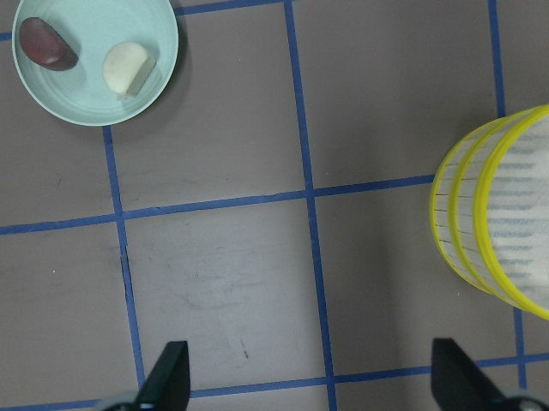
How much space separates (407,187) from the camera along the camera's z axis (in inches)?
19.13

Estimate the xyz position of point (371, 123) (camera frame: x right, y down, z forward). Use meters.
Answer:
(0.113, -0.099, 0.484)

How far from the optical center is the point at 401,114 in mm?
482

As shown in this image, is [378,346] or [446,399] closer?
[446,399]

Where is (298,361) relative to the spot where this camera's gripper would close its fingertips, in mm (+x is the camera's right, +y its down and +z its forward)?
(14, 140, 341)

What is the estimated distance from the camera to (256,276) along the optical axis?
0.497m

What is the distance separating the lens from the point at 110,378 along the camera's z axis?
50.9 cm

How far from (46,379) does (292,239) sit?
1.204 feet

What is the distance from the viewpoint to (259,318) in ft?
1.640

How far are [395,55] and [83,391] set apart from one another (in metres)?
0.579

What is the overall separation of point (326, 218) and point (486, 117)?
9.01 inches

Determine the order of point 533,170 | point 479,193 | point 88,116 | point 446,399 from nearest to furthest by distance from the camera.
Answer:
point 446,399, point 479,193, point 533,170, point 88,116

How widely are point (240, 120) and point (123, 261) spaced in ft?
0.756

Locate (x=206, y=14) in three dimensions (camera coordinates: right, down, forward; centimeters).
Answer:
(-8.8, -23.3, 48.2)

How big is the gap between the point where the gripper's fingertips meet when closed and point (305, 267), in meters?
0.336

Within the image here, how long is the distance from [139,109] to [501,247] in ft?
1.393

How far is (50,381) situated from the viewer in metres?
0.511

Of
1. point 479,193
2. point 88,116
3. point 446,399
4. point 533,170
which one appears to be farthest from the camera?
point 88,116

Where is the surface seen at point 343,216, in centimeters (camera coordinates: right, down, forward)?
(8.1, 1.4, 49.0)

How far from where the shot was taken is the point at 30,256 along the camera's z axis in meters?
0.503

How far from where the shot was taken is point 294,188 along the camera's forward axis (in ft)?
1.609

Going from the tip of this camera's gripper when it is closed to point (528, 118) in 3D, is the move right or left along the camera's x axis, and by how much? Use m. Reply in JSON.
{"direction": "right", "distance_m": 0.219}

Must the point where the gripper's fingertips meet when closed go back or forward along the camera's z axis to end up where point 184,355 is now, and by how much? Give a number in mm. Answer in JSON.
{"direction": "back", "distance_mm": 22}

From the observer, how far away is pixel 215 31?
1.585 feet

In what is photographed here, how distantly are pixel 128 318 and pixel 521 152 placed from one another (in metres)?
0.489

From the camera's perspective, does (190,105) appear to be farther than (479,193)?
Yes

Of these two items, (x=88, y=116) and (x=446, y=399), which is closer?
(x=446, y=399)
